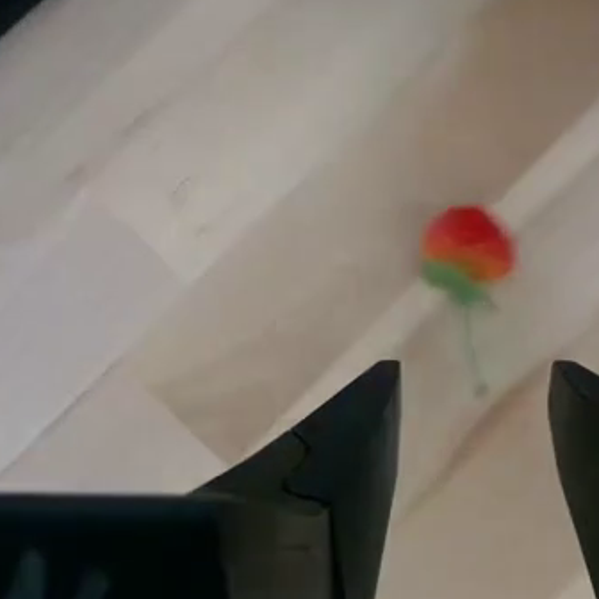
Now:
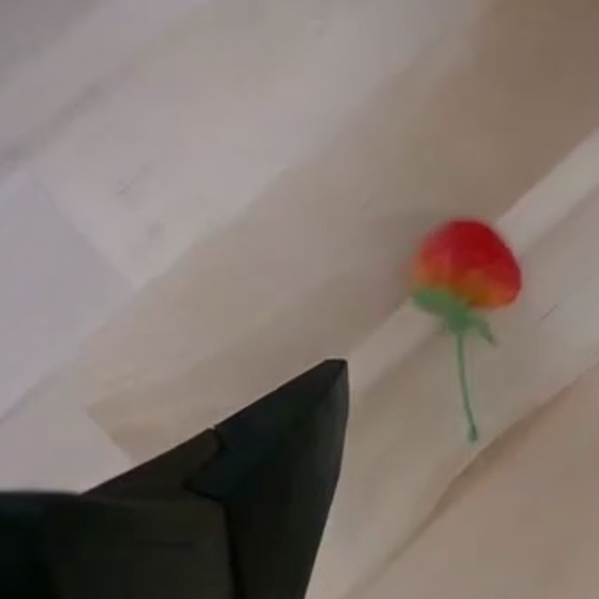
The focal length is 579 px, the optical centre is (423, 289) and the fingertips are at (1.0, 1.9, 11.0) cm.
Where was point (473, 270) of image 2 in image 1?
[474, 250]
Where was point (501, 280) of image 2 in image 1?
[500, 257]
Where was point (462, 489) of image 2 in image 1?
[473, 446]
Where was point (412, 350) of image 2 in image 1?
[425, 319]
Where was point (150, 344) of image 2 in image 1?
[201, 330]
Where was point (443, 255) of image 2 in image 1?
[447, 239]
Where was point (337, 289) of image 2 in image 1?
[358, 272]
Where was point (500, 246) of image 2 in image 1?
[496, 228]
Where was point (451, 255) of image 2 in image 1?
[454, 239]
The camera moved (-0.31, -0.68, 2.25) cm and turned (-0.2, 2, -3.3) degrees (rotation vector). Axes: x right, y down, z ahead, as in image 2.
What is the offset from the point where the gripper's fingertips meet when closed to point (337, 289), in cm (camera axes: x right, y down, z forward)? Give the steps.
Match in image 1: (358, 272)
Lens distortion: small
With the camera's turn undone = (358, 272) rotated by (0.2, -2, 3.3) degrees = (339, 266)
Disparity in y = 266 − 289 = -23 px
Pixels from centre = 266 − 289 = -23 px
Depth = (focal length × move down − pixels from centre × move ahead) / disparity = (579 × (-0.68) − (-23) × 2.25) / (-23) = (-393.72 − (-51.75)) / (-23) = -341.97 / (-23) = 14.9 cm
Right of the camera = (x − centre x) × depth / focal length = (337 − 423) × 14.9 / 579 = -2.2 cm
Down from the camera = (y − centre y) × depth / focal length = (289 − 289) × 14.9 / 579 = 0.0 cm
From the fingertips = (right, down, depth) − fingertips = (-2.2, 0.0, 14.9) − (1.0, 1.9, 11.0) = (-3.2, -1.9, 3.9) cm
Would closing now pinch that exact spot? no
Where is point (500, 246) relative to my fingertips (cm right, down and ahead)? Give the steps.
Match in image 1: (496, 228)
Lens distortion: small
With the camera's turn undone = (496, 228) rotated by (0.2, -2, 3.3) degrees = (479, 230)
Disparity in x = 479 − 500 = -21 px
Pixels from centre = 479 − 423 = 56 px
Depth = (focal length × move right − pixels from centre × move ahead) / disparity = (579 × (-0.31) − 56 × 2.25) / (-21) = (-179.49 − 126) / (-21) = -305.49 / (-21) = 14.5 cm
Right of the camera = (x − centre x) × depth / focal length = (500 − 423) × 14.5 / 579 = 1.9 cm
Down from the camera = (y − centre y) × depth / focal length = (246 − 289) × 14.5 / 579 = -1.1 cm
From the fingertips = (right, down, depth) − fingertips = (1.9, -1.1, 14.5) − (1.0, 1.9, 11.0) = (0.9, -3.0, 3.5) cm
Would closing now pinch that exact spot? no
